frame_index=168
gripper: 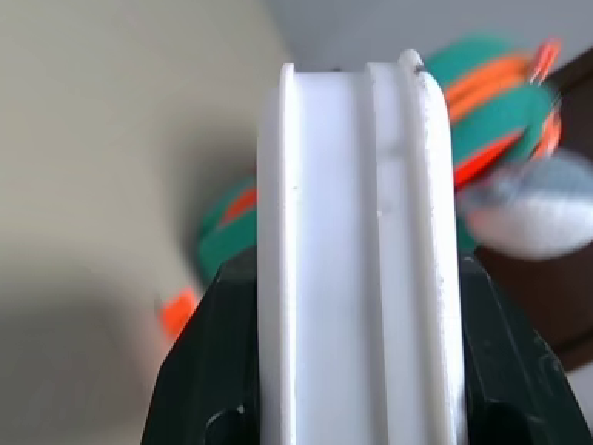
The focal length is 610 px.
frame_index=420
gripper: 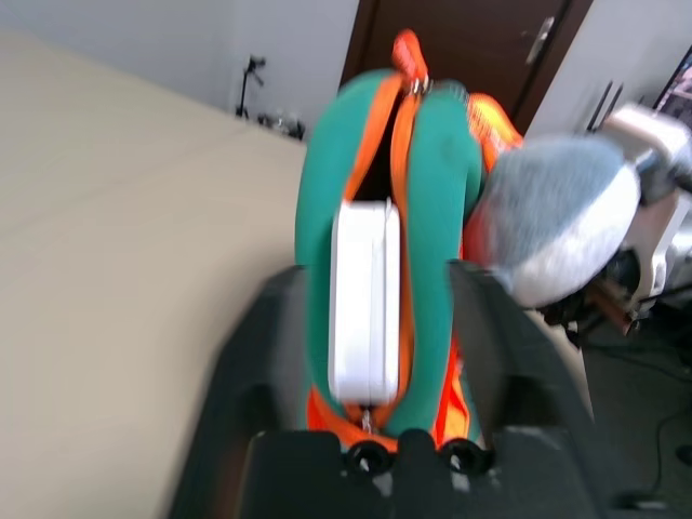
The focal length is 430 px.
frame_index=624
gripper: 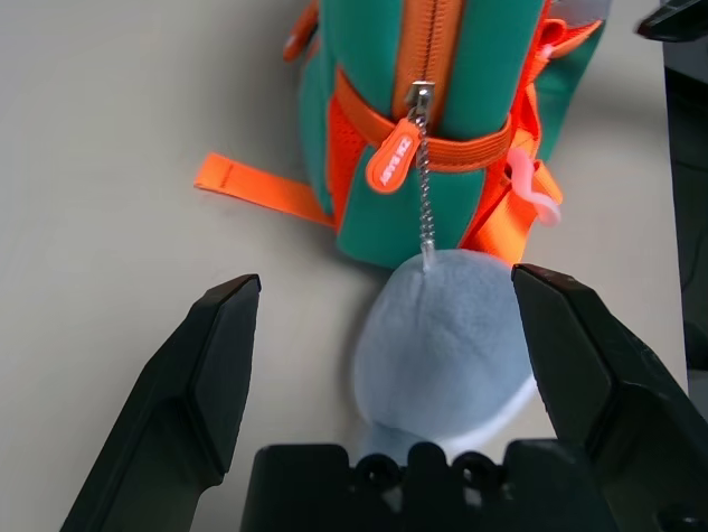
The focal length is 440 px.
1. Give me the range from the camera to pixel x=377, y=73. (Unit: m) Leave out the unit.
0.153
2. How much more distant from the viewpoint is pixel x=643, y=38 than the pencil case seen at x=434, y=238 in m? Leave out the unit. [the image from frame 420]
1.536
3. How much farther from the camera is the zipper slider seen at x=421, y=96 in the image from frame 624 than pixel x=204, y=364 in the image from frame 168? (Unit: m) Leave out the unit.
0.072
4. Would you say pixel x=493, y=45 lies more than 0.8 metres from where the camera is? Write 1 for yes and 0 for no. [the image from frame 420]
1
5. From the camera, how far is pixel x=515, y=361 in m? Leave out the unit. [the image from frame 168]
0.081
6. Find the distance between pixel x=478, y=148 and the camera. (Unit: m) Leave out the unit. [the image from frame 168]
0.377
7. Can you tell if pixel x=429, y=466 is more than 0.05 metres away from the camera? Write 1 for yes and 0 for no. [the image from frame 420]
1
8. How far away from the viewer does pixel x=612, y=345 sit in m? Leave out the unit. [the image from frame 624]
0.080
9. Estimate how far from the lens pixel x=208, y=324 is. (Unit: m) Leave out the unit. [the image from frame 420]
0.380
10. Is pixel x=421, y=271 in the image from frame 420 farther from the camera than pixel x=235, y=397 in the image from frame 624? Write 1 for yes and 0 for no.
1
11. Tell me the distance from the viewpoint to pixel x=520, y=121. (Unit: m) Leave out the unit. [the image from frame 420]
1.979
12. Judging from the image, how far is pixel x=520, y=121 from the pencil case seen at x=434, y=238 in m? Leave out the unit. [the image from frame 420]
2.057
